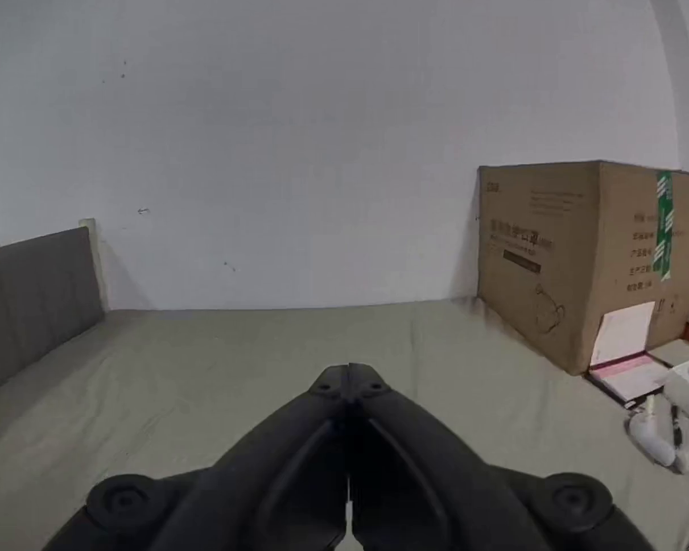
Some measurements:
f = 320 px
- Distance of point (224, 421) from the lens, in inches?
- 22.5in.
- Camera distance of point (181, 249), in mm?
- Close to 1100mm.
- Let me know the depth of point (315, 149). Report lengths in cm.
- That's 102.9cm.
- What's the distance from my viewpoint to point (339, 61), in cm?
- The depth is 94.0cm.
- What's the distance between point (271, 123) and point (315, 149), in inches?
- It's about 7.0in.
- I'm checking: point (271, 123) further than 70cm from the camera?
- yes
